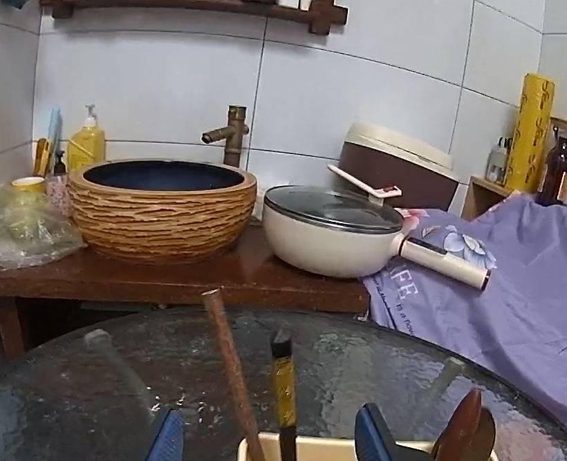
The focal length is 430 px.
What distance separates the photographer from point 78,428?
0.36 m

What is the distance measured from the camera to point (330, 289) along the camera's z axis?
0.77 meters

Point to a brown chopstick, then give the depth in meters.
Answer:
[240,394], 0.185 meters

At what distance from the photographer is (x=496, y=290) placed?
736 mm

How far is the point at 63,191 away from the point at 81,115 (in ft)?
0.92

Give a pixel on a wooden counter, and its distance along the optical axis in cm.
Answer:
[160, 275], 72.2 cm

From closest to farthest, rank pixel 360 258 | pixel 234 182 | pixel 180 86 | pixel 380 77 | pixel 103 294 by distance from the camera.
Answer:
1. pixel 103 294
2. pixel 360 258
3. pixel 234 182
4. pixel 180 86
5. pixel 380 77

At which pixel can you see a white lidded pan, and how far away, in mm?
(332, 233), 741 mm

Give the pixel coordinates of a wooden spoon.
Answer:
(457, 426)

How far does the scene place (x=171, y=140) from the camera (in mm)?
1073

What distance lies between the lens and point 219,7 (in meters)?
0.94

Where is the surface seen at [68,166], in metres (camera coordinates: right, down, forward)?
(-0.532, -0.179, 0.963)

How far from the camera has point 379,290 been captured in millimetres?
798

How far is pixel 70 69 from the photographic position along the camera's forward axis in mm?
960

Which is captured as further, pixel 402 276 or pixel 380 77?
pixel 380 77

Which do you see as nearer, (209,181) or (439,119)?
(209,181)

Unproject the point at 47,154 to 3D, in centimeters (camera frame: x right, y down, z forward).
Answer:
(-59.0, -21.5, 94.7)

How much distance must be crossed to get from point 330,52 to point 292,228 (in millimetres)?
588

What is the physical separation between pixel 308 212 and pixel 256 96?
1.531 feet

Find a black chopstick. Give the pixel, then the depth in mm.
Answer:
(285, 412), 151 mm

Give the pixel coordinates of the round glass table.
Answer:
(30, 426)

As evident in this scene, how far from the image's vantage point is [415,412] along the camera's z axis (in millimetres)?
457

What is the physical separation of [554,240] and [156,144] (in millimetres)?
1021
